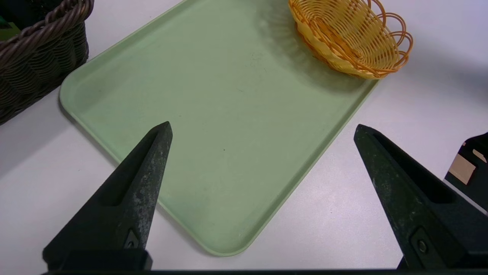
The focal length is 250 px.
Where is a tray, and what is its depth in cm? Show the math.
Pixel: (215, 71)
Edge pixels: (139, 29), (303, 176)
Apparent size = sqrt((303 - 139)**2 + (176 - 29)**2) = 220 px
Actual size ~ 27.1 cm
Distance from the camera = focal length * actual size / apparent size = 250 * 27.1 / 220 = 30.8 cm
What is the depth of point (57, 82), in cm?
27.0
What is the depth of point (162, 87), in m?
0.295
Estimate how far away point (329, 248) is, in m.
0.263
